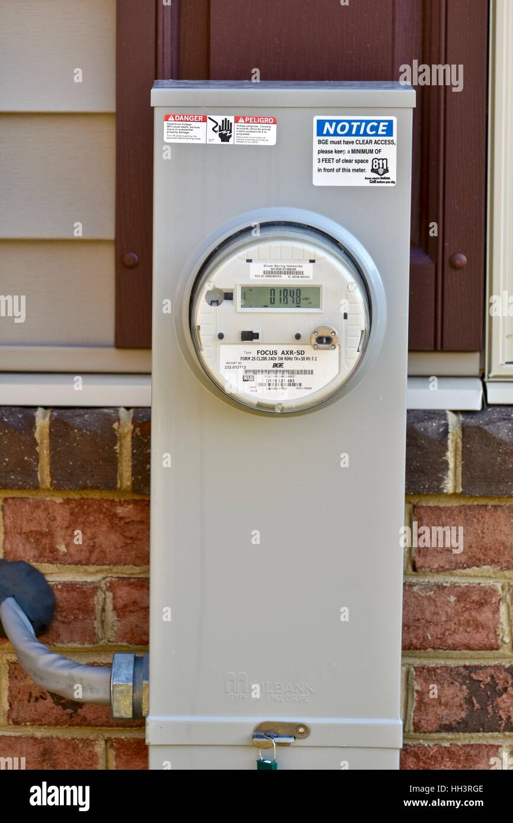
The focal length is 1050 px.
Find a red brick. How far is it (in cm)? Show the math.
Pixel: (52, 707)
Opposite edges: (9, 694), (141, 725)
Span in pixels = sqrt((141 - 9)^2 + (725 - 694)^2) = 136 px
Physical span ≈ 14.7 cm
Depth = focal length * physical span / span in pixels = 1050 * 14.7 / 136 = 113.5 cm
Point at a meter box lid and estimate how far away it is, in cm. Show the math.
Pixel: (282, 95)
Opposite edges: (151, 92), (413, 95)
Span in pixels = sqrt((413 - 151)^2 + (95 - 92)^2) = 262 px
Physical span ≈ 23.8 cm
Depth = focal length * physical span / span in pixels = 1050 * 23.8 / 262 = 95.4 cm
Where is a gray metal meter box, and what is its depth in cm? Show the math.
Pixel: (280, 426)
Opposite edges: (270, 767), (285, 86)
Span in pixels = sqrt((285 - 270)^2 + (767 - 86)^2) = 681 px
Physical span ≈ 63.0 cm
Depth = focal length * physical span / span in pixels = 1050 * 63.0 / 681 = 97.1 cm
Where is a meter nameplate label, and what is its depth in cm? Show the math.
Pixel: (278, 369)
Opposite edges: (220, 369), (339, 370)
Span in pixels = sqrt((339 - 220)^2 + (370 - 369)^2) = 119 px
Physical span ≈ 10.6 cm
Depth = focal length * physical span / span in pixels = 1050 * 10.6 / 119 = 93.5 cm
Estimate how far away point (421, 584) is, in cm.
113.1
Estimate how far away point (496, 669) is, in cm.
113.4
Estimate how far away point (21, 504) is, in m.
1.132
